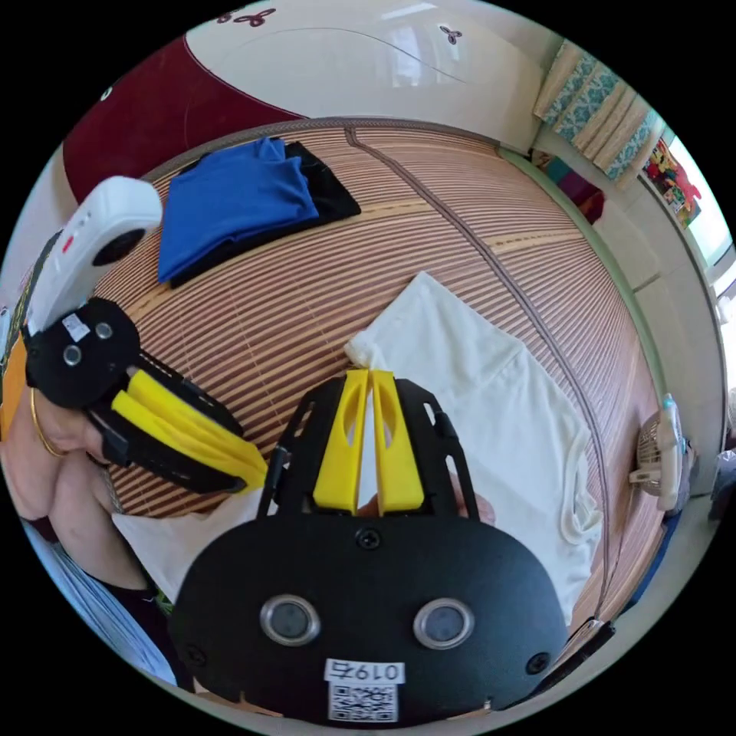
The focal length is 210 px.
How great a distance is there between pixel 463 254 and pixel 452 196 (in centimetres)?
21.7

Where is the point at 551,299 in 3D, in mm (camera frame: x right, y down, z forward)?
(386, -158, 346)

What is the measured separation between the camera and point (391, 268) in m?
0.30

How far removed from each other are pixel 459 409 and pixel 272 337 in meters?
0.24

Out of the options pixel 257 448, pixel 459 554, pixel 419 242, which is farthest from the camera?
pixel 419 242

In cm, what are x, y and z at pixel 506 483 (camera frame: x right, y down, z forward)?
(17.5, 14.3, 22.4)

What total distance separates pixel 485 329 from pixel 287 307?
0.27 meters

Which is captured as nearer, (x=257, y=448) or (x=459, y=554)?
(x=459, y=554)

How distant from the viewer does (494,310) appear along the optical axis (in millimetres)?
307

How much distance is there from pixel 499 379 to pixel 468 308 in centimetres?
11.2

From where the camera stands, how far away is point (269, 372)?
9.14 inches

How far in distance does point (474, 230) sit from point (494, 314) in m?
0.21

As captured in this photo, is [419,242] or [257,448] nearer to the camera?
[257,448]

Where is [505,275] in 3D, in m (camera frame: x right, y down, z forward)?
(0.257, -0.186, 0.338)

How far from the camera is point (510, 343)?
0.887 ft

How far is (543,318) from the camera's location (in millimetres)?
327

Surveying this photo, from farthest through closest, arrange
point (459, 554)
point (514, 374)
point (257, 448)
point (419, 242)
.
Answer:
1. point (419, 242)
2. point (514, 374)
3. point (257, 448)
4. point (459, 554)

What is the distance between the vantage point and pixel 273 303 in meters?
0.26

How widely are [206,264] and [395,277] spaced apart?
0.29 meters

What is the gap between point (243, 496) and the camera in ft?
0.61

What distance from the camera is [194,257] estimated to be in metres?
0.23

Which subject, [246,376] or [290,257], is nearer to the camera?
[246,376]

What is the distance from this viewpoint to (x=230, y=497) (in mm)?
185
